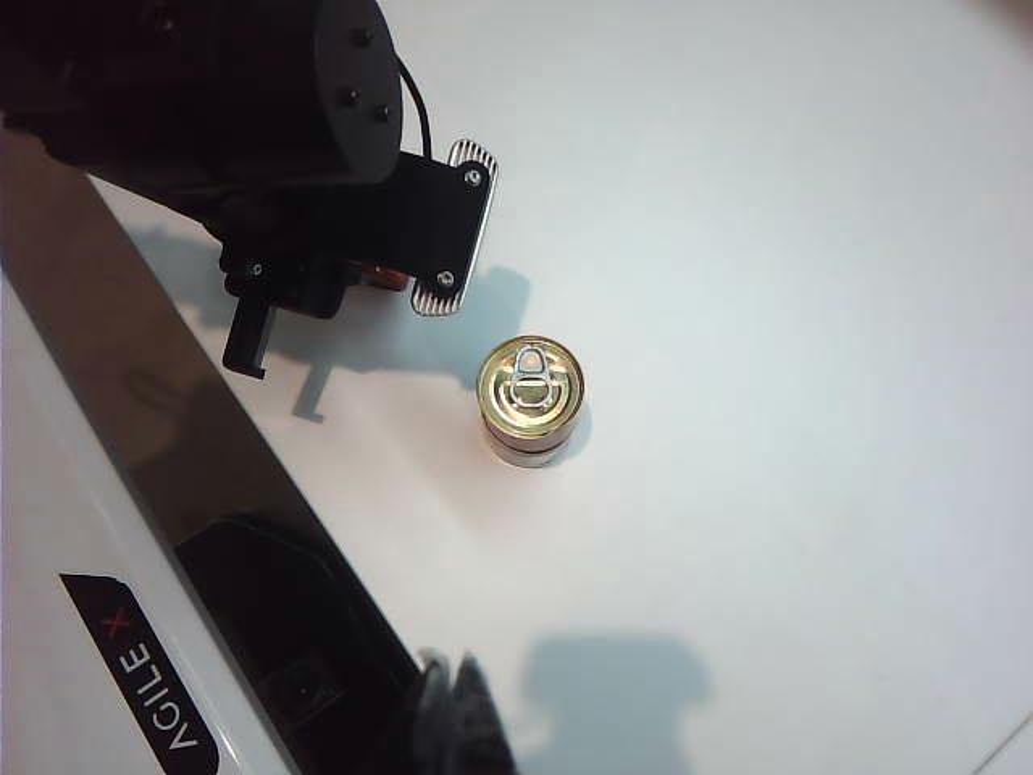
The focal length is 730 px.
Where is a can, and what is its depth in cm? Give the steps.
Pixel: (528, 380)
Opposite edges: (478, 401), (581, 401)
Span in pixels = 581 - 478 = 103 px
True span ≈ 5.1 cm
Depth = focal length × true span / span in pixels = 730 × 5.1 / 103 = 36.1 cm
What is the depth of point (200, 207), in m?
0.288
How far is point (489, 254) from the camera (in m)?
0.465
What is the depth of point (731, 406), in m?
0.439
